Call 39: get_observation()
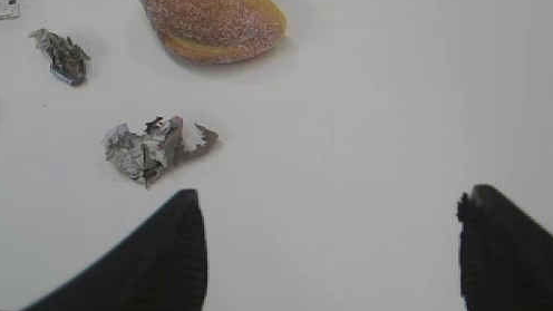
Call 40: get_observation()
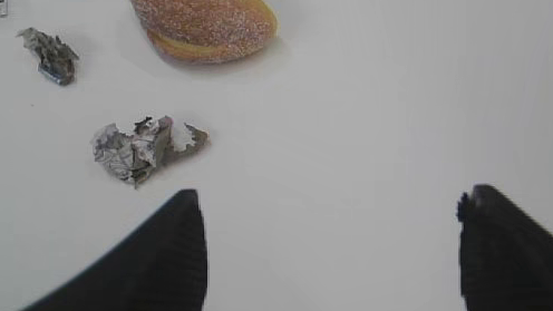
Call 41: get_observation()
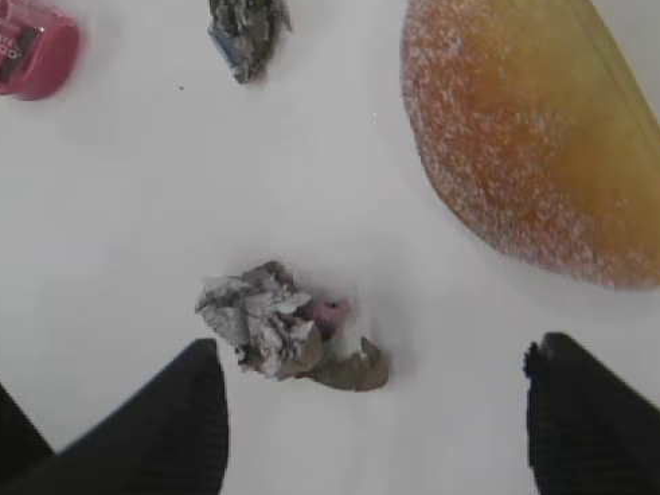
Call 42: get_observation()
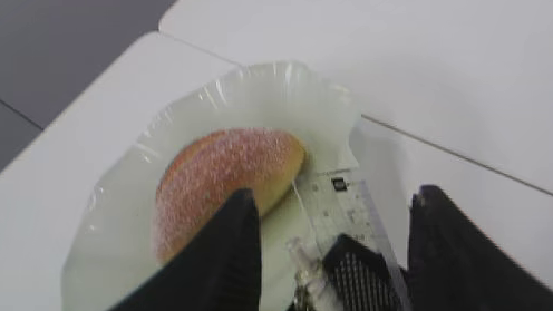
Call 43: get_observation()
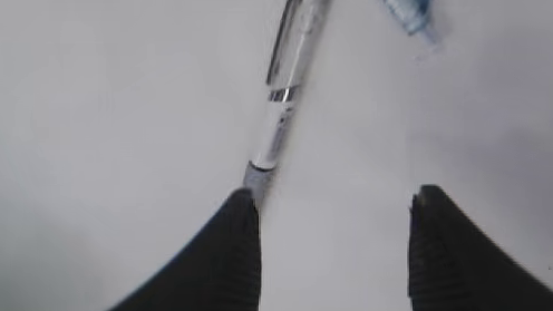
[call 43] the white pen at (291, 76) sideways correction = Left: 15 mm
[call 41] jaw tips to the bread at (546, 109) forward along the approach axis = 64 mm
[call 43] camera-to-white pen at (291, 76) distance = 228 mm
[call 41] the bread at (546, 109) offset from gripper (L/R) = Right: 45 mm
